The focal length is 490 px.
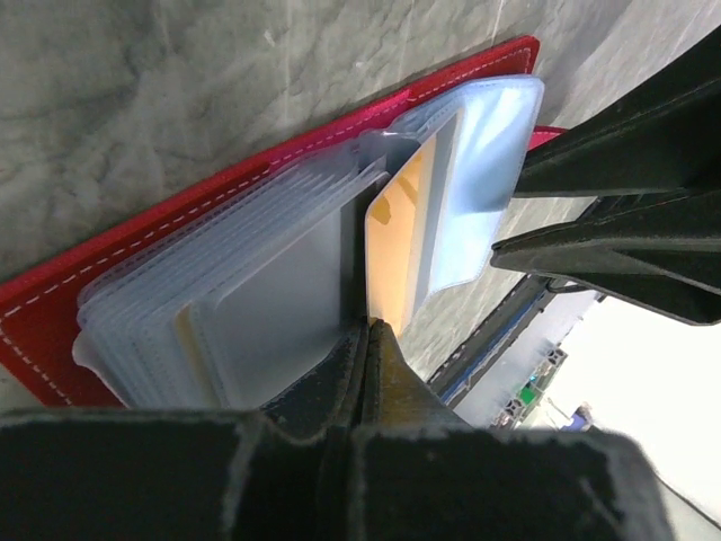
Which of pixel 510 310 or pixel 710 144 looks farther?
pixel 510 310

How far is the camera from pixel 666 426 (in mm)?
1963

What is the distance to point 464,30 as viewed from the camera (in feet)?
0.421

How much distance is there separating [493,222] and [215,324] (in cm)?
11.5

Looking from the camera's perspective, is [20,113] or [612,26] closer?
[20,113]

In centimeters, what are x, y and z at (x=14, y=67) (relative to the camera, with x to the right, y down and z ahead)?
(-4.5, -2.7, 6.7)

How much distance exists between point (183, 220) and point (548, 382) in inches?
35.50

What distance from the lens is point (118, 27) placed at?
0.072m

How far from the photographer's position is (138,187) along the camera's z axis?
8.9 centimetres

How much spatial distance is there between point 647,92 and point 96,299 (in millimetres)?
153

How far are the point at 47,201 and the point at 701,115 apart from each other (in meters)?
0.163

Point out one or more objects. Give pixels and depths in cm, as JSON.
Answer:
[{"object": "open red card holder", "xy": [36, 328], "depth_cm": 8.8}, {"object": "gold-brown card", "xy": [395, 242], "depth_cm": 14.2}]

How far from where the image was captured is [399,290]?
6.30 inches

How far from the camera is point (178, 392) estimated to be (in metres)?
0.101

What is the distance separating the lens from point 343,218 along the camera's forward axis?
120mm

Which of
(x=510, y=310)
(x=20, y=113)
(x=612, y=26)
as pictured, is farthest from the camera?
(x=510, y=310)

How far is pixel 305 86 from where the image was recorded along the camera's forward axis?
102mm

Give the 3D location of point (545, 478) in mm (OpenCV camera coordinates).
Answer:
(12, 14, 31)
